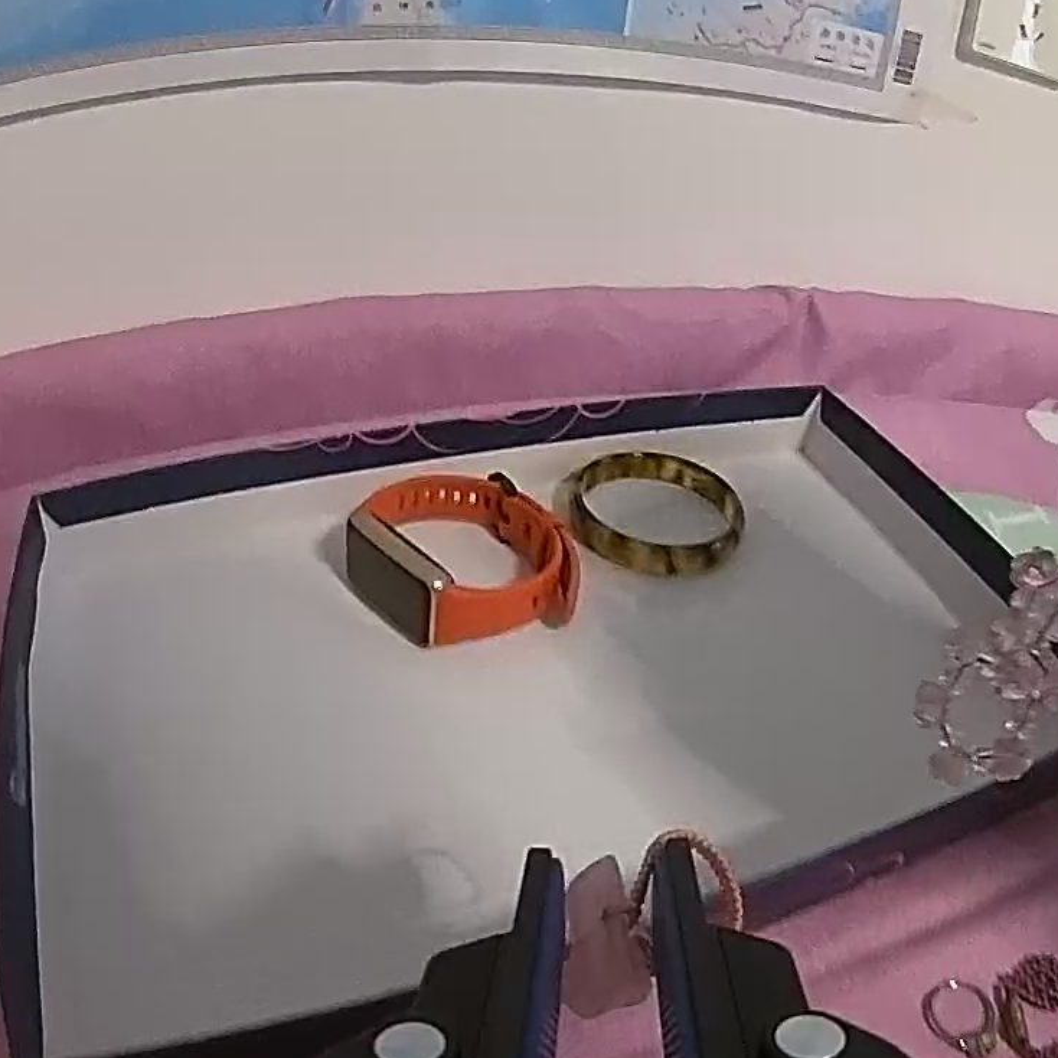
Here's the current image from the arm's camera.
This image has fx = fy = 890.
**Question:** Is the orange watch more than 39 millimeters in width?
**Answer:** Yep.

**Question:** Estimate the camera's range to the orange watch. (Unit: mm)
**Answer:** 240 millimeters.

